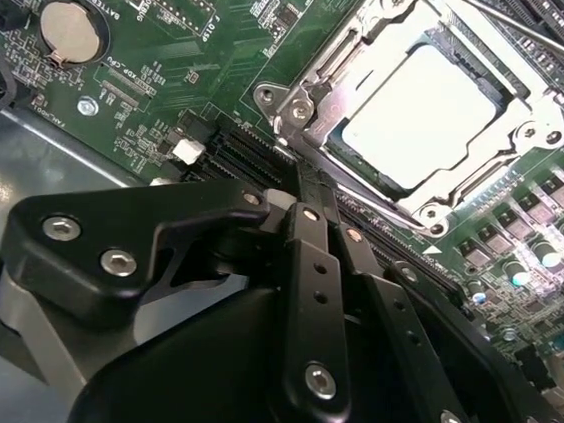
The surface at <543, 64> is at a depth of 13.4 centimetres.
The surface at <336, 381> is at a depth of 6.4 centimetres.
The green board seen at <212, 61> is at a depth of 14.0 centimetres.
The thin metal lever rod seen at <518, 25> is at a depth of 12.8 centimetres.
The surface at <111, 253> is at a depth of 7.1 centimetres.
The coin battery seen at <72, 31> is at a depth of 13.1 centimetres.
